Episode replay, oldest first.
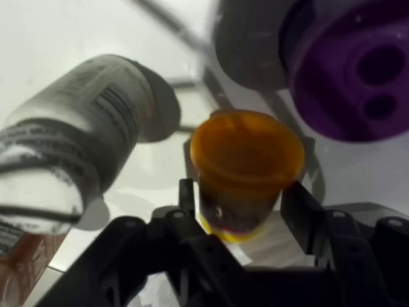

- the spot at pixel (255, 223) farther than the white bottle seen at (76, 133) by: 2 inches.
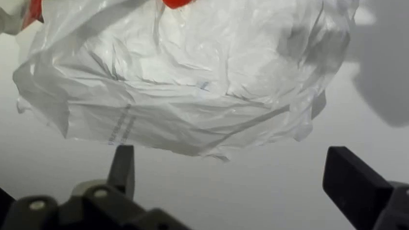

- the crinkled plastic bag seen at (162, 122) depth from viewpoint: 18 inches.
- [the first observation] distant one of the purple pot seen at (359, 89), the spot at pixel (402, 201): The spot at pixel (402, 201).
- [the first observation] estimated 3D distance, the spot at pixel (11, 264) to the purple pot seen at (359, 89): 7 inches.
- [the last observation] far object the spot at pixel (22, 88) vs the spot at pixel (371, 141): The spot at pixel (371, 141).
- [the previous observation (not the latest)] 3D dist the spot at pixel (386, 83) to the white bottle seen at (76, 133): 4 inches.
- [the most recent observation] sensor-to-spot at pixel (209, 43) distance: 17 inches.
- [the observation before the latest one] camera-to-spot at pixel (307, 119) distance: 4 inches.
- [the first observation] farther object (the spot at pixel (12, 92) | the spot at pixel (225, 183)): The spot at pixel (12, 92).
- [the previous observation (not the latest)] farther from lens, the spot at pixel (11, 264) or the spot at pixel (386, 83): The spot at pixel (11, 264).
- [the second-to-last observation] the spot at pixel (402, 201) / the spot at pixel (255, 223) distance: 4 inches.
